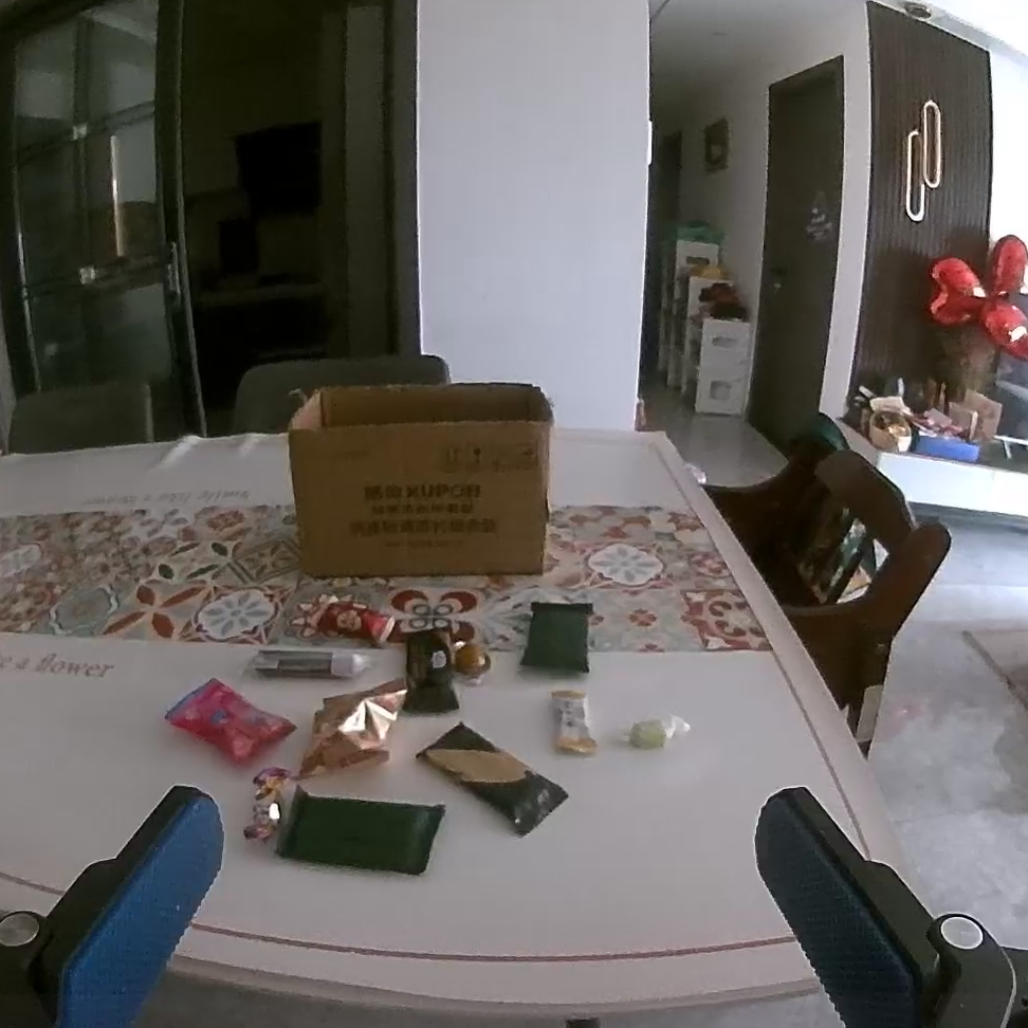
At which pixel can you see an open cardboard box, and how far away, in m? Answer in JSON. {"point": [418, 480], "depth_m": 0.558}
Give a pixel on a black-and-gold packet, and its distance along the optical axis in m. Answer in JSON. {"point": [493, 775], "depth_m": 0.390}
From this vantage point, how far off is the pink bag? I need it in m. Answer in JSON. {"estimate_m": 0.414}
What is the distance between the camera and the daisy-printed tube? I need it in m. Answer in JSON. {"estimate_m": null}
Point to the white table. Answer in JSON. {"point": [586, 916]}
